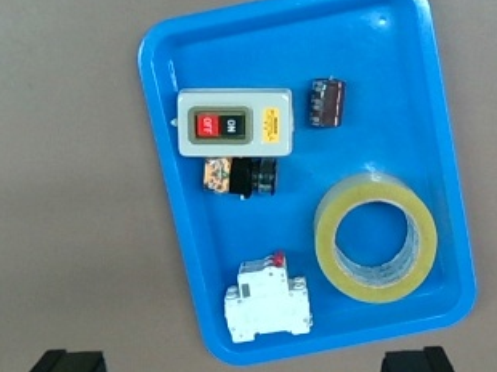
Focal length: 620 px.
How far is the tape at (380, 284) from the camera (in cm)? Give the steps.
Real span ≈ 11.7 cm
Edges: (375, 173), (375, 302)
Span in the image = 302 − 173 = 129 px
Distance = focal length × real span ÷ span in the image = 620 × 11.7 ÷ 129 = 56.2 cm
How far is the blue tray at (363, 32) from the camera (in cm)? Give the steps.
Real span ≈ 25.9 cm
Edges: (171, 201), (452, 143)
Span in the image = √((452 − 171)² + (201 − 143)²) = 287 px
Distance = focal length × real span ÷ span in the image = 620 × 25.9 ÷ 287 = 56.0 cm
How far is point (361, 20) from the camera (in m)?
0.568
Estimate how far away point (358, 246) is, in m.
0.603
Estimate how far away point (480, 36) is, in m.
0.571
